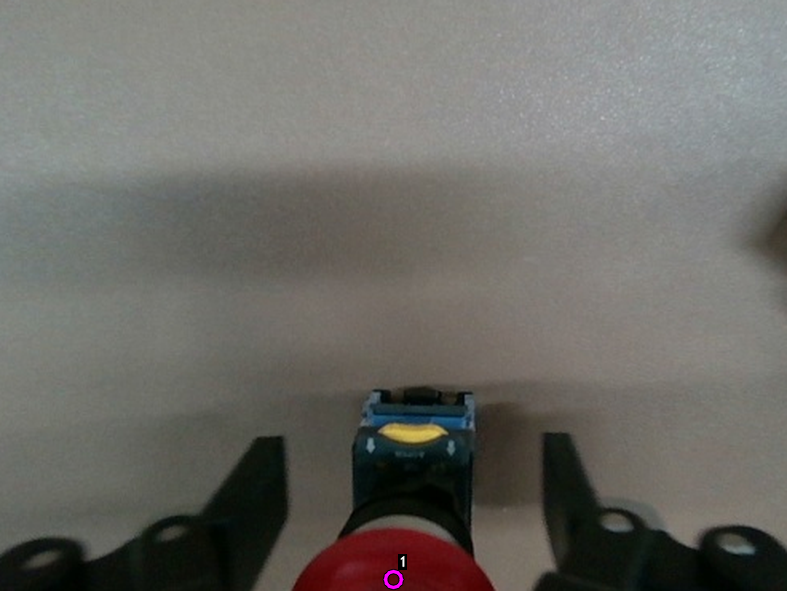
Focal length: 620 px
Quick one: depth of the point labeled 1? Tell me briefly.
It's 101 mm away.

